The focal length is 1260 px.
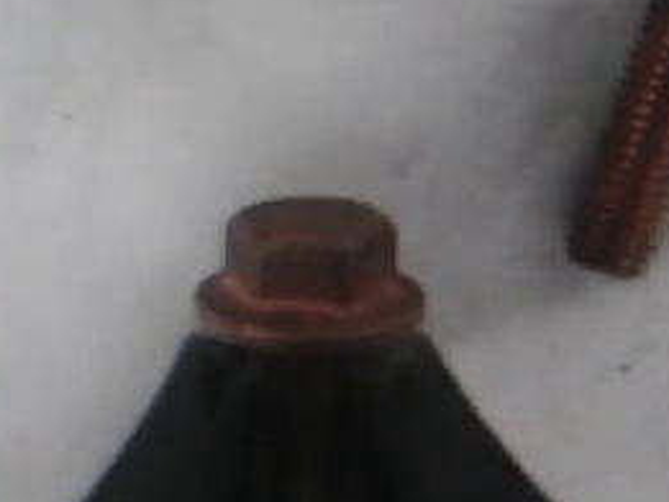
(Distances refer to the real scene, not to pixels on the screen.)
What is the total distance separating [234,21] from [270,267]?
38mm

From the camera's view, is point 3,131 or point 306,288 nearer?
point 306,288

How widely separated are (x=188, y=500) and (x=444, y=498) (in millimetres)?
17

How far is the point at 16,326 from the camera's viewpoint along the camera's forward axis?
14.0 centimetres

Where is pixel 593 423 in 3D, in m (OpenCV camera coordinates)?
(0.029, 0.019, 0.150)

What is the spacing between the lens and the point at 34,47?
0.134 m

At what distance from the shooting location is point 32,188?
0.137m

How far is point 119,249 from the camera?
5.50 inches

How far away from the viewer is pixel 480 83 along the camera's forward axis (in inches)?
5.53

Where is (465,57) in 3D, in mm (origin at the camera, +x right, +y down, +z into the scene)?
(15, -21, 140)

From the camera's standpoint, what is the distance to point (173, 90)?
137mm

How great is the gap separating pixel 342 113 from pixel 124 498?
0.062 meters

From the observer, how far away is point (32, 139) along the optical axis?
0.136 m

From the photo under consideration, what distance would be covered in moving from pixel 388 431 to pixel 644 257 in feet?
0.173

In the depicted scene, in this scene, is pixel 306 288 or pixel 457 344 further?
pixel 457 344

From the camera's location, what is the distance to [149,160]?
13.8 centimetres

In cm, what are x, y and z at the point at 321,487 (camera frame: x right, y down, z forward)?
(-0.1, 1.9, 10.8)

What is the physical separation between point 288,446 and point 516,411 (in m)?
0.048

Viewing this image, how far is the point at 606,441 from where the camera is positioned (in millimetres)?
151

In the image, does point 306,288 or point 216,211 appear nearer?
point 306,288
